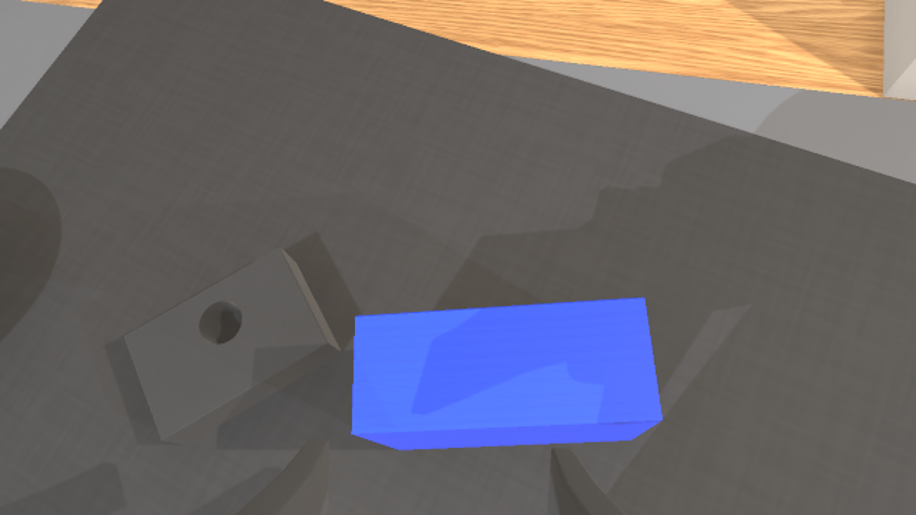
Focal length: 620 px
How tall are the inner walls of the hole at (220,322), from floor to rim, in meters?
0.013
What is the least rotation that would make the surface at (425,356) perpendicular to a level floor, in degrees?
90
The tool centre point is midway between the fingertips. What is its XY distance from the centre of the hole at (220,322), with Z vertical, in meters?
0.112
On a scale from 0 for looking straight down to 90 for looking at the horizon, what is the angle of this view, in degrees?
22
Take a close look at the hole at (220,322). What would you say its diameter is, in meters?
0.017
